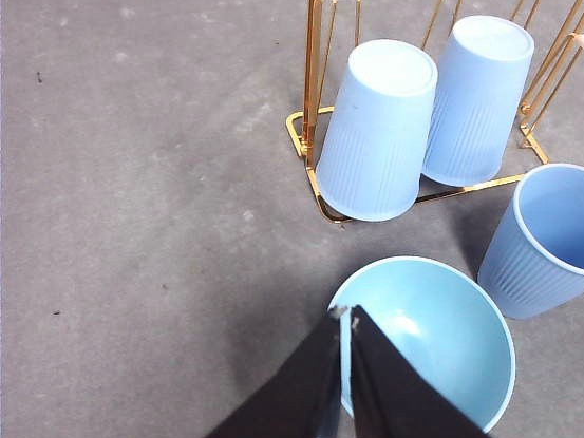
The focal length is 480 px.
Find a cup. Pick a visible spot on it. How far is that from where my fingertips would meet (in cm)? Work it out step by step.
Where the fingertips would meet: at (349, 322), depth ~ 12.3 cm
Cup: at (528, 275), depth ~ 31.4 cm
Ahead = object depth - fingertip depth = 31.4 - 12.3 = 19.1 cm
Right of the fingertips ~ 11.8 cm
Down from the fingertips ~ 1.5 cm
Distance = sqrt(ahead**2 + right**2 + down**2) = sqrt(19.1**2 + 11.8**2 + 1.5**2) = 22.5 cm
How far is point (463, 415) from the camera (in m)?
0.075
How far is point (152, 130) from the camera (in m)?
0.440
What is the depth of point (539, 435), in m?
0.332
